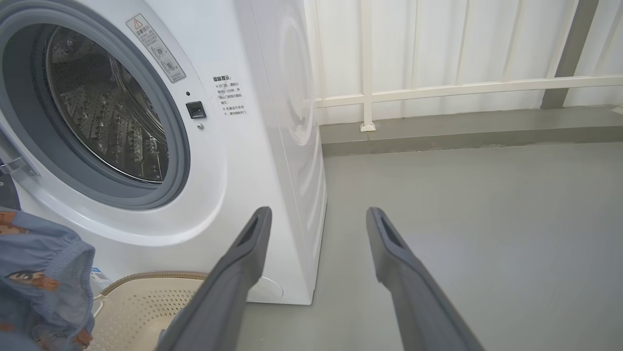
distance from camera to the surface at x=67, y=52? Answer in centimeters. Answer in JSON.
Answer:
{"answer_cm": 36.6}
what depth is the surface at x=229, y=16 at
Answer in centimeters. Answer in JSON.
Answer:
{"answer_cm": 23.3}
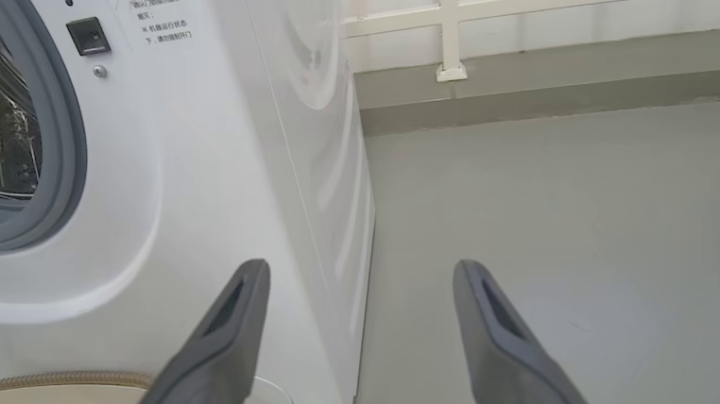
distance from camera to the surface at x=501, y=157? Answer in centimeters. Answer in JSON.
Answer:
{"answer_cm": 91.1}
what depth is the surface at x=378, y=171 at
Answer in centimeters. Answer in JSON.
Answer:
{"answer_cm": 95.8}
